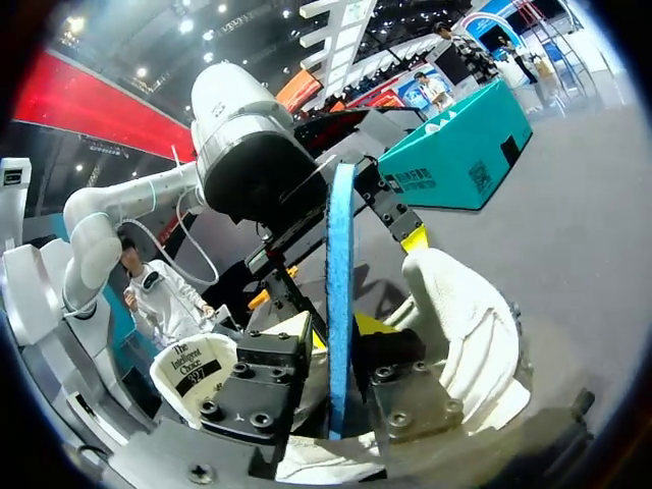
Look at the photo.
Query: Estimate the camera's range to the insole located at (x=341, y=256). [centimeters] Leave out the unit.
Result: 7.3
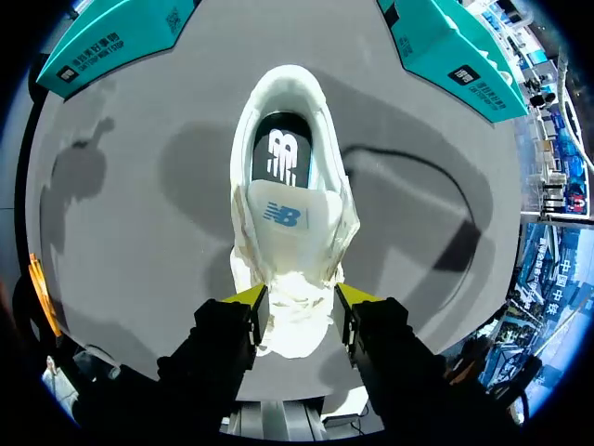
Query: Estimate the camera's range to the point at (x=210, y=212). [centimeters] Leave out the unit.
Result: 21.3
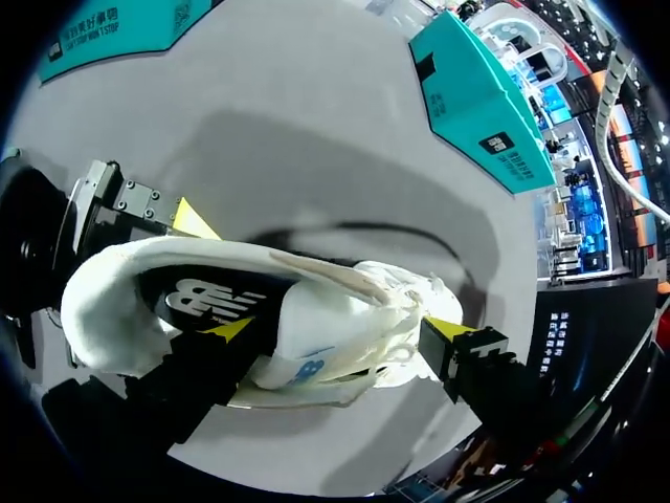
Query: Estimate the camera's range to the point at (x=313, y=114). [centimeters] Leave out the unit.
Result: 20.8
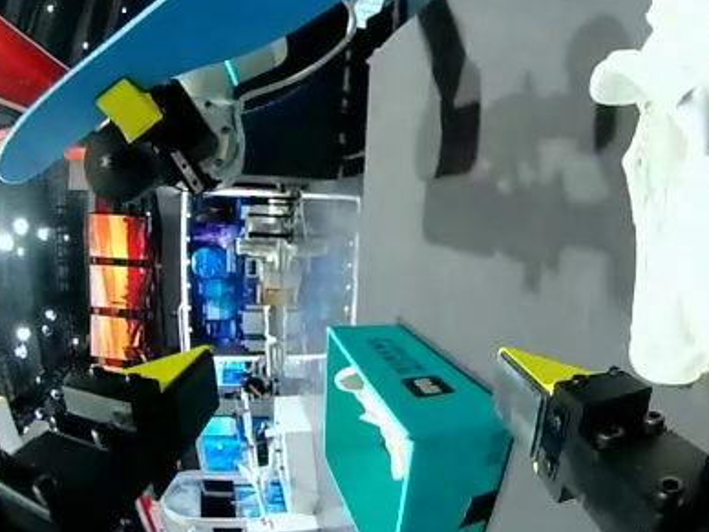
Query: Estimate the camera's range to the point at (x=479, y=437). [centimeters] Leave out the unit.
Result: 39.4
